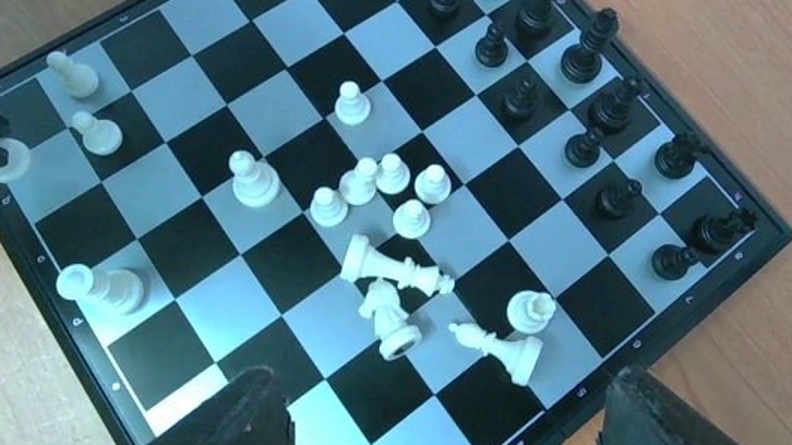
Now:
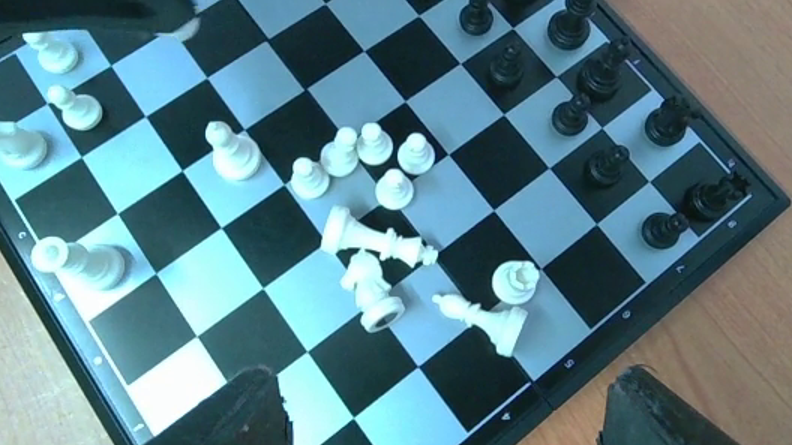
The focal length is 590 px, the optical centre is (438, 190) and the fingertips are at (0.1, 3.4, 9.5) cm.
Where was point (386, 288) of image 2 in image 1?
[403, 316]
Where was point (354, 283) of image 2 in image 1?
[372, 312]
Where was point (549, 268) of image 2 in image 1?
[562, 298]
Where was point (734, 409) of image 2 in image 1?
[740, 438]
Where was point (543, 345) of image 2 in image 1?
[557, 374]
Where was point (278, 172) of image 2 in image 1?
[297, 200]
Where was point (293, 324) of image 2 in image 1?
[310, 351]
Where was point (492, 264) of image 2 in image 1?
[507, 293]
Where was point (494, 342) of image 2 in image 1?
[509, 371]
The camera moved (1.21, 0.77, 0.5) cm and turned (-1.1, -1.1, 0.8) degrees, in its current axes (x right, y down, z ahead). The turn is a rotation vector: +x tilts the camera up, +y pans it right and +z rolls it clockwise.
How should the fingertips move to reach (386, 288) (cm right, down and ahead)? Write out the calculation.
In image 1: (403, 316)
Lens distortion: small
Corrected for the turn = (403, 316) rotated by (1.1, 1.1, -0.8) degrees = (416, 304)
Disparity in x = 416 - 386 = 30 px
Pixels from centre = 416 - 438 = -22 px
Depth = (focal length · move right - pixels from centre · move ahead) / disparity = (590 · 1.21 - (-22) · 0.5) / 30 = (713.9 - (-11)) / 30 = 724.9 / 30 = 24.2 cm
Right of the camera = (x - centre x) · depth / focal length = (386 - 438) · 24.2 / 590 = -2.1 cm
Down from the camera = (y - centre y) · depth / focal length = (288 - 190) · 24.2 / 590 = 4.0 cm
Offset = (right, down, depth) - fingertips = (-2.1, 4.0, 24.2) - (0.1, 3.4, 9.5) = (-2.2, 0.6, 14.7) cm
Would the fingertips close on that exact spot? no
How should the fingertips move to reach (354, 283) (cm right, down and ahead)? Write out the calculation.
In image 1: (372, 312)
Lens distortion: small
Corrected for the turn = (372, 312) rotated by (1.1, 1.1, -0.8) degrees = (385, 301)
Disparity in x = 385 - 354 = 31 px
Pixels from centre = 385 - 438 = -53 px
Depth = (focal length · move right - pixels from centre · move ahead) / disparity = (590 · 1.21 - (-53) · 0.5) / 31 = (713.9 - (-26.5)) / 31 = 740.4 / 31 = 23.9 cm
Right of the camera = (x - centre x) · depth / focal length = (354 - 438) · 23.9 / 590 = -3.4 cm
Down from the camera = (y - centre y) · depth / focal length = (283 - 190) · 23.9 / 590 = 3.8 cm
Offset = (right, down, depth) - fingertips = (-3.4, 3.8, 23.9) - (0.1, 3.4, 9.5) = (-3.5, 0.4, 14.4) cm
Would the fingertips close on that exact spot? no
